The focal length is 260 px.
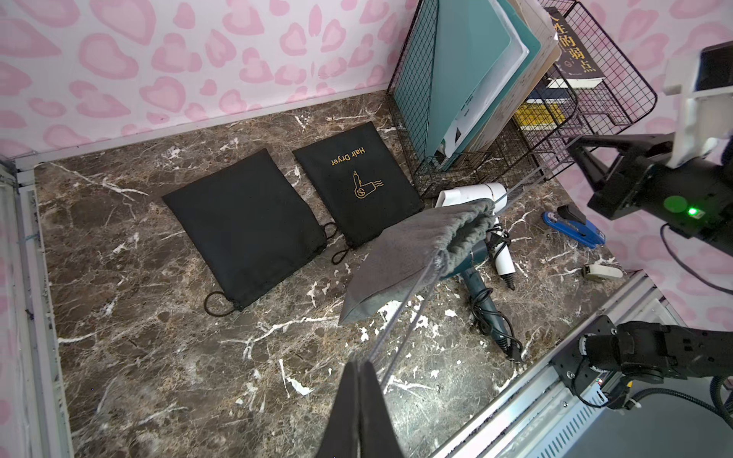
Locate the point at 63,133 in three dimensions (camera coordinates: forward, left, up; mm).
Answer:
(467, 537, 162)

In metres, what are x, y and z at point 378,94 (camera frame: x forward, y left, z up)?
(0.702, -0.058, 0.344)

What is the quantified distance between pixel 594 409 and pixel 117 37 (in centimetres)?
104.7

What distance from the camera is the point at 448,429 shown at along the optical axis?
442mm

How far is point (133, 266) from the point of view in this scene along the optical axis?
42.6 centimetres

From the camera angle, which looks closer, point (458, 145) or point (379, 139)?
point (458, 145)

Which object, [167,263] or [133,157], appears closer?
[167,263]

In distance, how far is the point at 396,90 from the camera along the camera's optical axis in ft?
2.175

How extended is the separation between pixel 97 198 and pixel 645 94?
1.137 meters

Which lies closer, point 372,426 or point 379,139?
point 372,426

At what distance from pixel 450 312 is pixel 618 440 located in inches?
15.50

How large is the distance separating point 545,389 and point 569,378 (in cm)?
5.5

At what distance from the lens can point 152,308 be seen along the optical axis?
0.411 metres

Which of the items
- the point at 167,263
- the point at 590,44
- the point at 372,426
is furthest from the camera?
the point at 590,44

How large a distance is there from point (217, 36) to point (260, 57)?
85 millimetres

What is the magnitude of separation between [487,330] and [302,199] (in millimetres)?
442

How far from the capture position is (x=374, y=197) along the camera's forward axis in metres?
0.573

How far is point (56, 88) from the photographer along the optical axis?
0.409 meters

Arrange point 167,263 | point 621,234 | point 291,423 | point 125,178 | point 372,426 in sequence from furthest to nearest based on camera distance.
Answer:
point 621,234
point 125,178
point 167,263
point 291,423
point 372,426

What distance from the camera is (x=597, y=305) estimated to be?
0.606m

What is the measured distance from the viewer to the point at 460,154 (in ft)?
1.887

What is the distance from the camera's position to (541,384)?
50.6 centimetres

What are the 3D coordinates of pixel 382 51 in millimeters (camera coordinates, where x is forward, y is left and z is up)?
(652, -63, 421)
